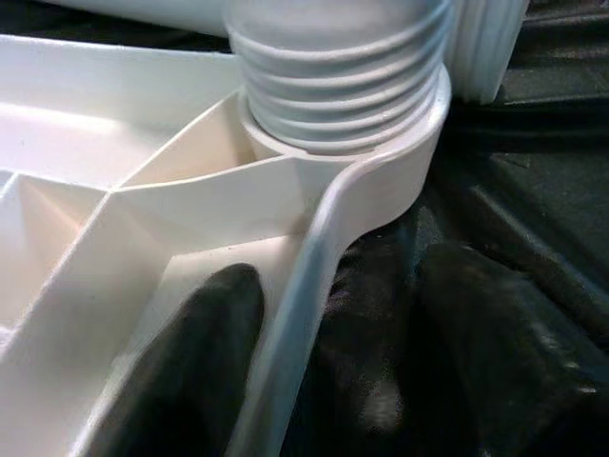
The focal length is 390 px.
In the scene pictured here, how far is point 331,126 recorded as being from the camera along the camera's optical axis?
0.260 feet

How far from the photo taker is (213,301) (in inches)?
3.18

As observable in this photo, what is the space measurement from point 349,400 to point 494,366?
1.67 inches

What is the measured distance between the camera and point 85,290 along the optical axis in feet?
0.312

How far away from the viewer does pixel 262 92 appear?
82 mm

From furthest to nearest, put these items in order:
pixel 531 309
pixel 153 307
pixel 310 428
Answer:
pixel 153 307 > pixel 310 428 > pixel 531 309

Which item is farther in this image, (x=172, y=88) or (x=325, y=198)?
(x=172, y=88)

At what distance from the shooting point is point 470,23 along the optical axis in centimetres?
9.2

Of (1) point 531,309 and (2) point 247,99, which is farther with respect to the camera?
(2) point 247,99

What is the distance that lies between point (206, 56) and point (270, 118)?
48mm

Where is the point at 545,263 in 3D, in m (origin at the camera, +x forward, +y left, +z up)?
(0.095, -0.059, -0.009)

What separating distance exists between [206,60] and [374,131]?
67mm

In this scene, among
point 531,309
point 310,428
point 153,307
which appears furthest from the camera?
point 153,307

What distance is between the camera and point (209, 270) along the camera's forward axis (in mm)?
118

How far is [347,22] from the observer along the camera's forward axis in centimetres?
6.3

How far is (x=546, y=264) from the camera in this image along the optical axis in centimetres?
9.5

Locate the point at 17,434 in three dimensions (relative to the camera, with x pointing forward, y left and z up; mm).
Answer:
(82, 61, -44)

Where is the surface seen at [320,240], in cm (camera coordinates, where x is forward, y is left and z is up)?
(7.5, -0.2, -0.3)

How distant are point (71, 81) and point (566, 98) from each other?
17.3 cm

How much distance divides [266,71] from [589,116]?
10.2 cm

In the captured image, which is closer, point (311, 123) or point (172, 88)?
point (311, 123)

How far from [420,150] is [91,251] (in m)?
0.082

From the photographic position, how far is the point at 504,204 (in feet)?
0.352
